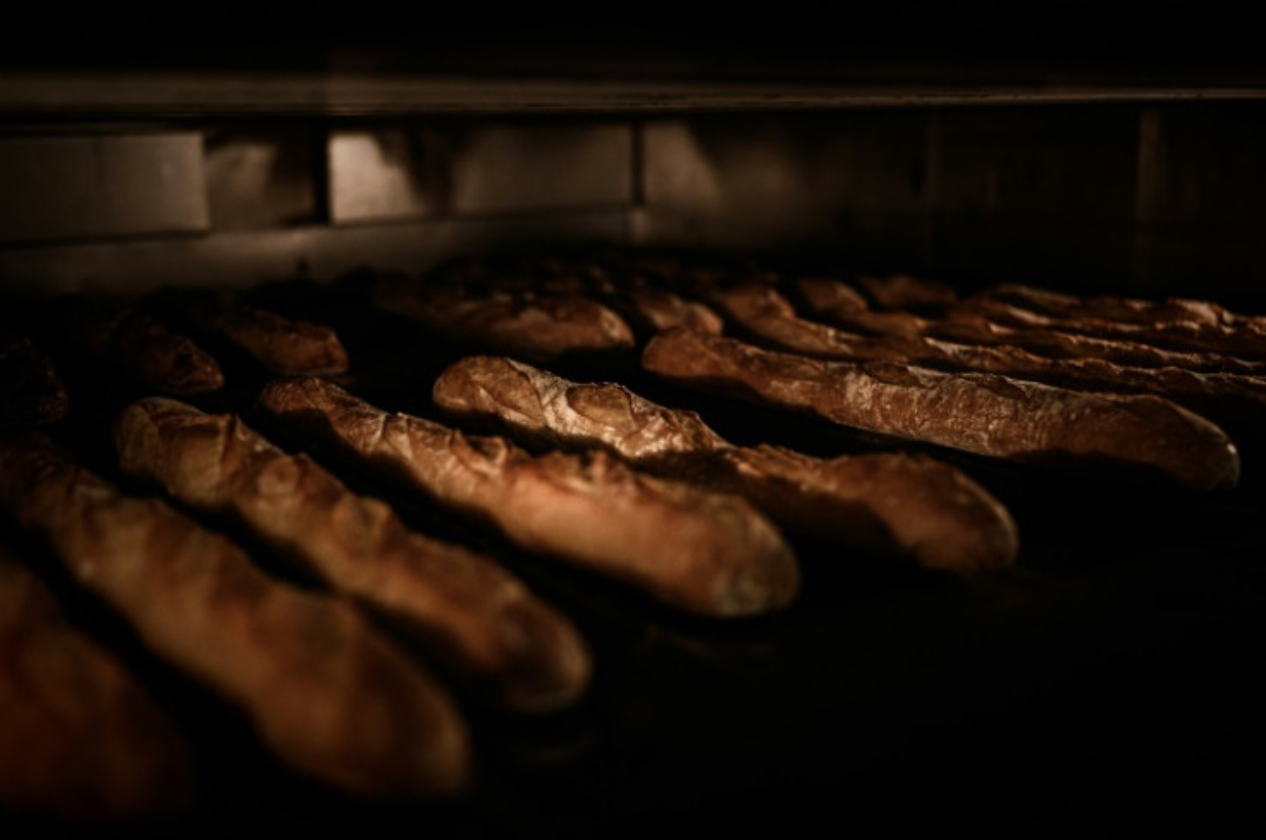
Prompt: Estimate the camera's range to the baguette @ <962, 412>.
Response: 119.5 centimeters

